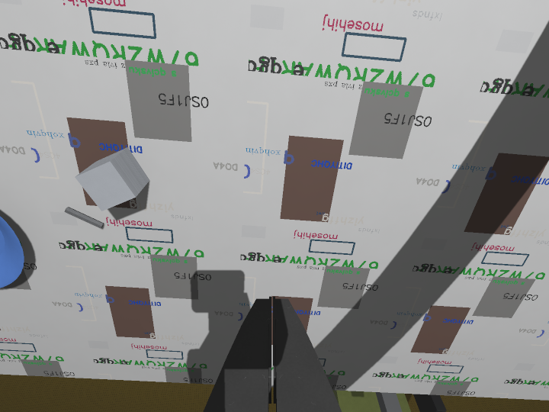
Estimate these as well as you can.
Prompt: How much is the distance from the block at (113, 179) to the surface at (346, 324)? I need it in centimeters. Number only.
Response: 34.3

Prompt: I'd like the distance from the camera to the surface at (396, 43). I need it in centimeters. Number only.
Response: 27.1

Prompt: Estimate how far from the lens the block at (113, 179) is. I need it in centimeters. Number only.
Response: 28.9

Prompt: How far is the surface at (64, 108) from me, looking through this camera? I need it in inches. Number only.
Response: 11.7

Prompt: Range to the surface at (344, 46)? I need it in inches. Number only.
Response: 10.7

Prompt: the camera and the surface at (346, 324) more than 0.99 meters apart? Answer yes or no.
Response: No.

